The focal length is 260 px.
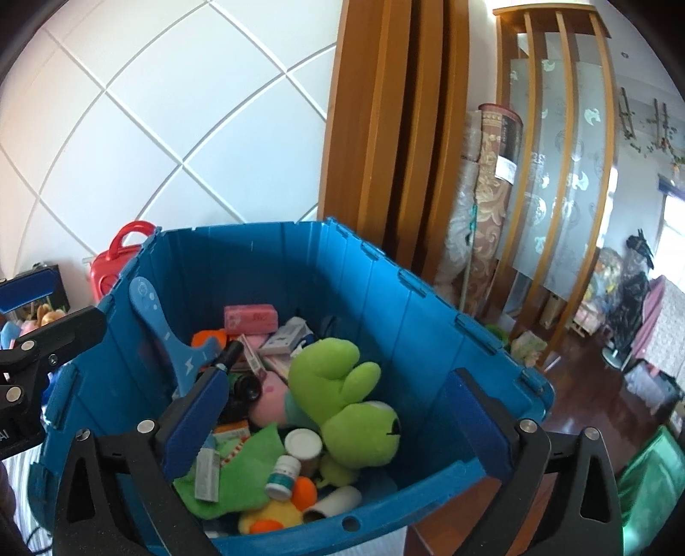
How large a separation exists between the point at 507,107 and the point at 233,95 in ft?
4.09

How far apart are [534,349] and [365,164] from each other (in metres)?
1.10

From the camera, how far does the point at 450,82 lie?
621 mm

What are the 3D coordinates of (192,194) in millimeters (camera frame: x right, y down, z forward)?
(-426, -284, 659)

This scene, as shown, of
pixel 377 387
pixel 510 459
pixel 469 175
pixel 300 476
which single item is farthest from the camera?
pixel 469 175

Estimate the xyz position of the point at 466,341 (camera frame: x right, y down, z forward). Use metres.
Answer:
(0.133, 0.052, 0.245)

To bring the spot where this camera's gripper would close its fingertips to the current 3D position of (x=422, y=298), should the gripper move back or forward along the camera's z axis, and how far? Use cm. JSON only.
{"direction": "forward", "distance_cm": 17.8}

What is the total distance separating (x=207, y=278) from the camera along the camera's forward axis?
531 millimetres

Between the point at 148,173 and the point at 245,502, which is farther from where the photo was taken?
the point at 148,173

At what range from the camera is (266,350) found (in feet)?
1.64

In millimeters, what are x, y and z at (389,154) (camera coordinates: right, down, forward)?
(152, -396, 681)

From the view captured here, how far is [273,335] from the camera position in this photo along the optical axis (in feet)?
1.83

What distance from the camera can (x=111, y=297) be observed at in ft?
0.70

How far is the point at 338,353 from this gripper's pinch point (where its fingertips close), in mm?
218

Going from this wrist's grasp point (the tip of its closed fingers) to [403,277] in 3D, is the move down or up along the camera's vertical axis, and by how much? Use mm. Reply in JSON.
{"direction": "up", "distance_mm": 54}

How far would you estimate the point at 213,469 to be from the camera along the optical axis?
0.772 feet

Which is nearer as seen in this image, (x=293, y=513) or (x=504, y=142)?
(x=293, y=513)

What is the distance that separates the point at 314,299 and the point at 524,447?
1.955ft

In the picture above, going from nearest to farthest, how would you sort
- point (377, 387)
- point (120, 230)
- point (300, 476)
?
point (300, 476), point (377, 387), point (120, 230)

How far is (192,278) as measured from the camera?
0.52 m

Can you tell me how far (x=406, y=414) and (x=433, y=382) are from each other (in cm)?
7.7

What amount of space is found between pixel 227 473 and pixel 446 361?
0.962 ft

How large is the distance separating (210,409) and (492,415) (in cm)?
10.4

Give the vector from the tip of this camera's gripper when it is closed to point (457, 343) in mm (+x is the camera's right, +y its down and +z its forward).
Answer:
(127, 19, 126)

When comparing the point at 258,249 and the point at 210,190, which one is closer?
the point at 258,249

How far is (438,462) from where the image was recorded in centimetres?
26.1

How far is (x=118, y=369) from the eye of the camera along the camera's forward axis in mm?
198
